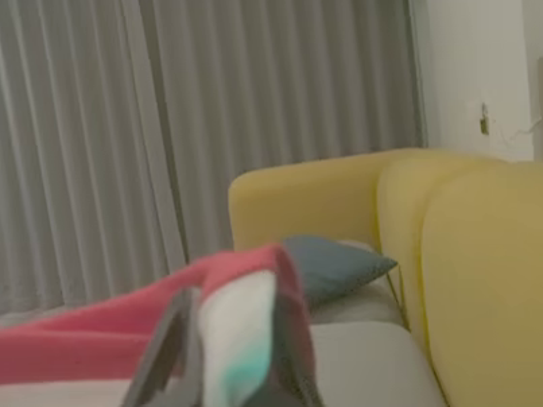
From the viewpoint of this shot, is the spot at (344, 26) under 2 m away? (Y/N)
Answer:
N
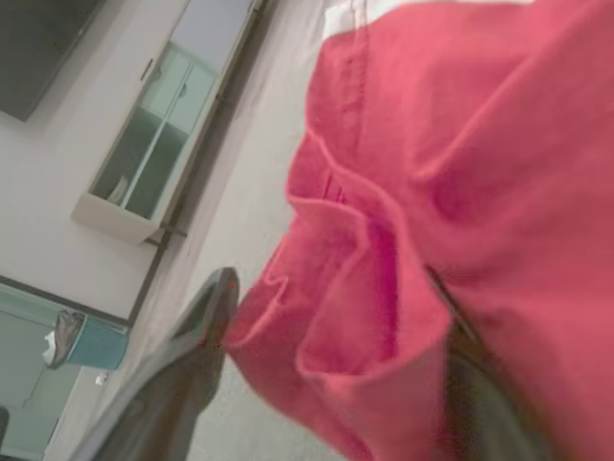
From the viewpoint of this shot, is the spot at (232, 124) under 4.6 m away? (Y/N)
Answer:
Y
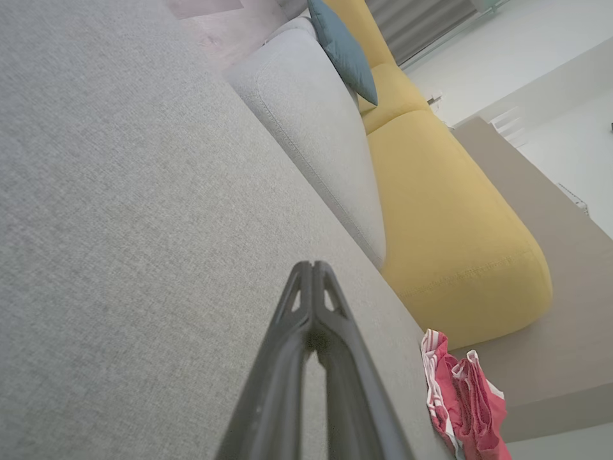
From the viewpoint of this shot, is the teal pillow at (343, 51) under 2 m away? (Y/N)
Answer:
Y
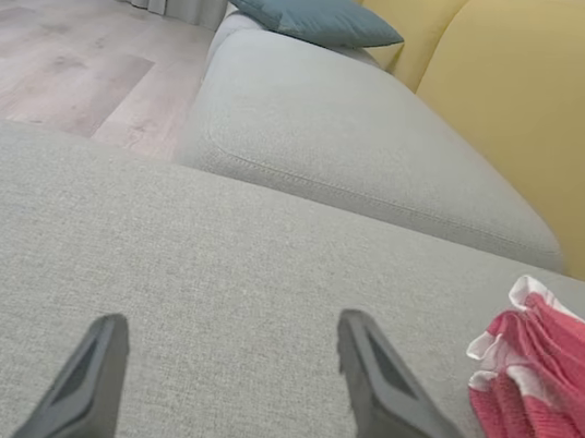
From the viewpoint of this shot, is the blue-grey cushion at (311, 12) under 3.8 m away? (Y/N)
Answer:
Y
